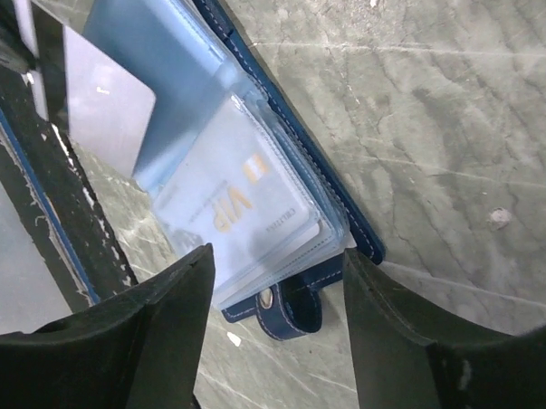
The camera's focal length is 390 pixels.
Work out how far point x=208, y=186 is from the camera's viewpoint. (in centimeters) The camera is 16.7 centimeters from point x=208, y=186.
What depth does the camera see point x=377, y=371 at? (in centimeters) It's roughly 8.6 centimeters from the lens.
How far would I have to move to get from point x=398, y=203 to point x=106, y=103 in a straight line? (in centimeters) That's roughly 11.9 centimeters.
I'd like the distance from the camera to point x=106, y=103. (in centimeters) It's 15.9 centimeters away.
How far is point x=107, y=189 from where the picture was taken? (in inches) 9.6 inches, roughly.
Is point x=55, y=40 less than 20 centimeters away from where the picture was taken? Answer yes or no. yes
